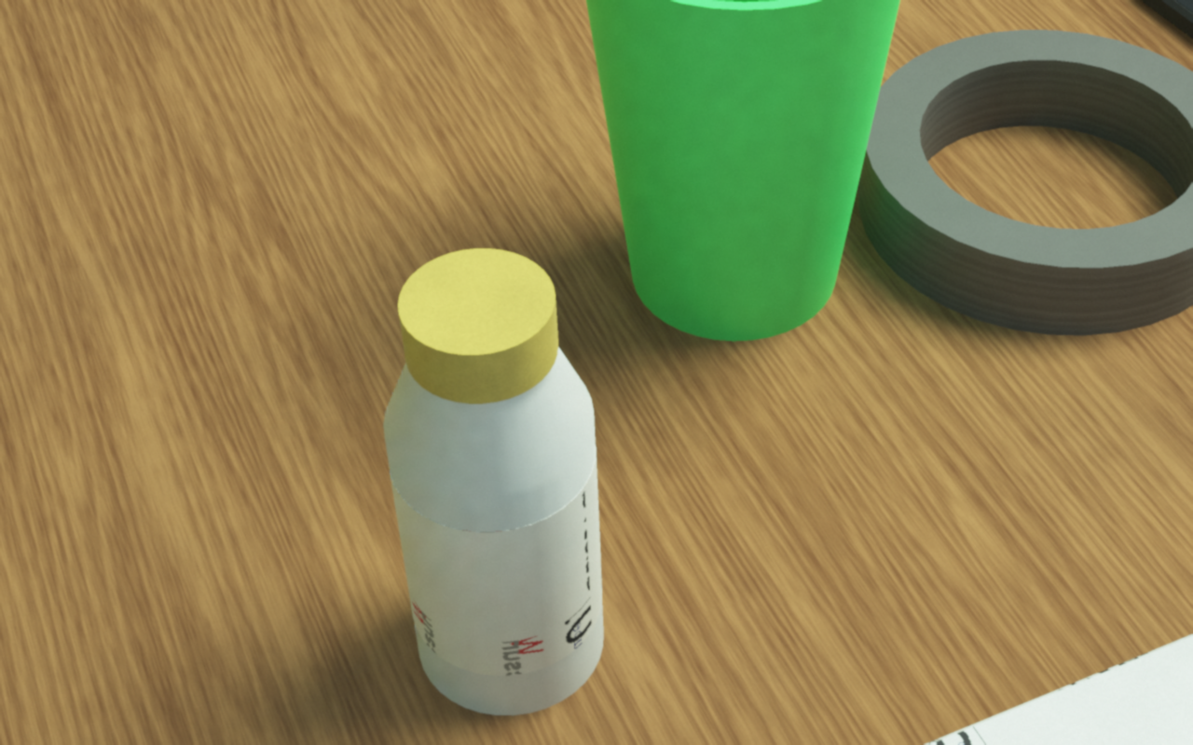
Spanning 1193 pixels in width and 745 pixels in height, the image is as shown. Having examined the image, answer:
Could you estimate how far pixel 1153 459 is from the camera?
0.463m

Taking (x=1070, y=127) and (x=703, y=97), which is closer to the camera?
(x=703, y=97)

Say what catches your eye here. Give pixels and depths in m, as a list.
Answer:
- bottle (495,486): 0.362 m

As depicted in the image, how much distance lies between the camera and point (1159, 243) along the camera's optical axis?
1.589 feet

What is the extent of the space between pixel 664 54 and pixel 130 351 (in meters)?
0.173

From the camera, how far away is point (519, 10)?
2.007 feet

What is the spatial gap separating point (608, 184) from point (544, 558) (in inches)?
7.49

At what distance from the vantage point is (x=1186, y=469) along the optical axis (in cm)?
46.0

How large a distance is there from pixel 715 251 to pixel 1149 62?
159 millimetres

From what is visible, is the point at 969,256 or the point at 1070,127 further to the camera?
the point at 1070,127

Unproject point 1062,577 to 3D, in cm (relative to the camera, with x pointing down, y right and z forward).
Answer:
(4.8, 10.9, 43.8)

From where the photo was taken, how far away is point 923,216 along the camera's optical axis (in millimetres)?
495

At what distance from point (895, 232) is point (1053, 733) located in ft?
0.678

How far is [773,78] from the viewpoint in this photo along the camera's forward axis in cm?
42.6

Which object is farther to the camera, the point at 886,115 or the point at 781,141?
the point at 886,115

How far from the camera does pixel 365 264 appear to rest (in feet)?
1.720

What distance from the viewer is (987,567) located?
0.440 metres

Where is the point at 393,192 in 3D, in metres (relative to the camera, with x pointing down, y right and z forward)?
(-0.053, -0.059, 0.547)
